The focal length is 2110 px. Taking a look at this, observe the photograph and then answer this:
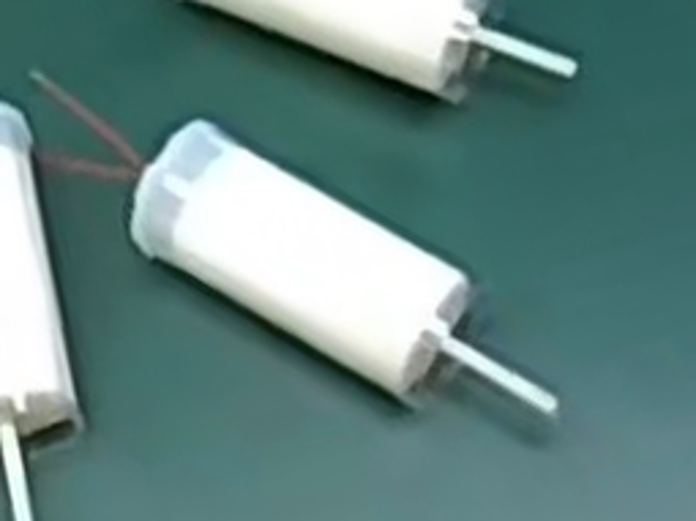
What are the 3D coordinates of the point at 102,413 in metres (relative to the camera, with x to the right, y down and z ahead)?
(-0.036, 0.023, 0.313)

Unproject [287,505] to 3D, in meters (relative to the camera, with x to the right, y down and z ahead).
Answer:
(-0.009, 0.036, 0.308)

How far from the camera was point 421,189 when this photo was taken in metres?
0.329

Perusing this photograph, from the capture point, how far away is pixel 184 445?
31.1 centimetres

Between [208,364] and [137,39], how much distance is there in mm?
56

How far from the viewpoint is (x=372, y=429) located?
1.023 ft

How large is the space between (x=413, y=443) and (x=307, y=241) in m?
0.034

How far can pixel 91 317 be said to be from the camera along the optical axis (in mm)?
319

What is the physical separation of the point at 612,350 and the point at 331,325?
44mm

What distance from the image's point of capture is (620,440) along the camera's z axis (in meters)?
0.309

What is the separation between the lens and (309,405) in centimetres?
31.4

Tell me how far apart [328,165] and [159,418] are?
4.9cm

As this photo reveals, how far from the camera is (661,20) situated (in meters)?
0.337

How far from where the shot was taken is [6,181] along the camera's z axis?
0.314 metres

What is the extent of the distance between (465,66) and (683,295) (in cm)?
4.9

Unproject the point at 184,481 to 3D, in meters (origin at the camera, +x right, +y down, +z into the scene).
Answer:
(-0.024, 0.033, 0.309)

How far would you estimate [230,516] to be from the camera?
0.307m
